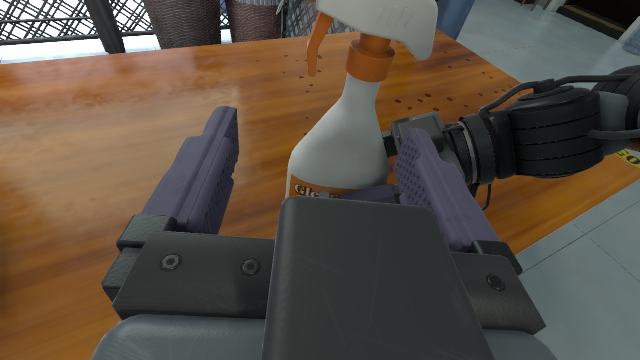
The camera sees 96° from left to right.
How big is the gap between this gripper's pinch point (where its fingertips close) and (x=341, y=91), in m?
0.604

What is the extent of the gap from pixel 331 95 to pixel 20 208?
1.948ft

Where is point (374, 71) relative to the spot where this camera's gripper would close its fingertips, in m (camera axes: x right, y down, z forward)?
(0.038, -0.055, 0.049)

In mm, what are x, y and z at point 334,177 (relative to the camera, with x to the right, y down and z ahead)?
(14, -2, 277)

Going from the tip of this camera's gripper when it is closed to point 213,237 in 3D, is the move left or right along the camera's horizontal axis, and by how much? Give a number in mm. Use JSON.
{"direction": "left", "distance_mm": 27}

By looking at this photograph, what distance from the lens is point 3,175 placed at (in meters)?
0.446

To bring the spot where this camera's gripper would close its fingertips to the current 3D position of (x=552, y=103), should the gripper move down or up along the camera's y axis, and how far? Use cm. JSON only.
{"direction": "up", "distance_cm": 4.1}

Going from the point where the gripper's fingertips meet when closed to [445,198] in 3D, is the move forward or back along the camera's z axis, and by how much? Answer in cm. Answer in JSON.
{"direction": "back", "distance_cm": 4.5}

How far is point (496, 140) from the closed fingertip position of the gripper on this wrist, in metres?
0.189

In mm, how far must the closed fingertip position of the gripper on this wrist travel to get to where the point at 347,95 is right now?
89

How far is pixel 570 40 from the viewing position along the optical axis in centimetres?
349.7

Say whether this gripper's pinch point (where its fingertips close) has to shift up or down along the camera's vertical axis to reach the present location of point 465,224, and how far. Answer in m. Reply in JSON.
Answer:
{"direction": "down", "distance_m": 0.037}

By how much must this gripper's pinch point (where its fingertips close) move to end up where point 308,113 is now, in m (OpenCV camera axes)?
(-0.026, -0.127, 0.492)

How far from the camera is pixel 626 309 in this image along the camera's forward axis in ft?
4.177

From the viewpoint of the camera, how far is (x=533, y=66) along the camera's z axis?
2.849 meters

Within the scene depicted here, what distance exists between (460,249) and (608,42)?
5.312m

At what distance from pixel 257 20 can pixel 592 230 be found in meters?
2.233

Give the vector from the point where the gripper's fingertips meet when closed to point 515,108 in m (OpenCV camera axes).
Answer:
(0.172, -0.042, 0.101)

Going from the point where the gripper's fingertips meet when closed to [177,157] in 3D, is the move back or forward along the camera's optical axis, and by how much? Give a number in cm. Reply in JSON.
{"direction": "back", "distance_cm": 4.8}

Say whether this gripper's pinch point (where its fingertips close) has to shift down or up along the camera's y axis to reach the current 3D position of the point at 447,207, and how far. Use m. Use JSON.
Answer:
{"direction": "down", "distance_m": 0.032}
